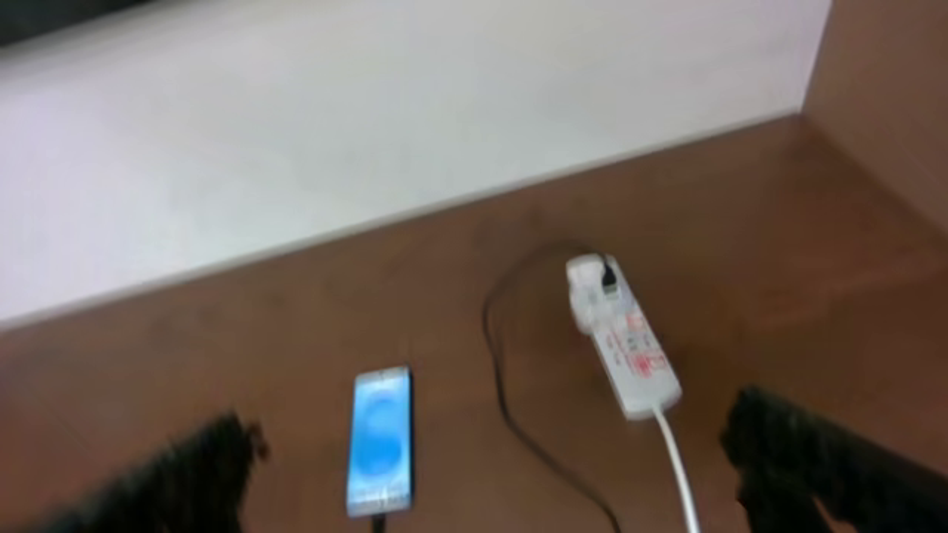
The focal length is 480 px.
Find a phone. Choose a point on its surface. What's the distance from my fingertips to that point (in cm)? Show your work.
Where the fingertips would meet: pixel (468, 441), depth ~ 9.5 cm
Phone: pixel (379, 489), depth ~ 51.7 cm
Ahead = object depth - fingertip depth = 51.7 - 9.5 = 42.2 cm
Right of the fingertips ~ -9.6 cm
Down from the fingertips ~ 20.8 cm
Distance = sqrt(ahead**2 + right**2 + down**2) = sqrt(42.2**2 + (-9.6)**2 + 20.8**2) = 48.0 cm
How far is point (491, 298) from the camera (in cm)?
65.5
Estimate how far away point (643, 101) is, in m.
0.70
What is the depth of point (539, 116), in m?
0.69
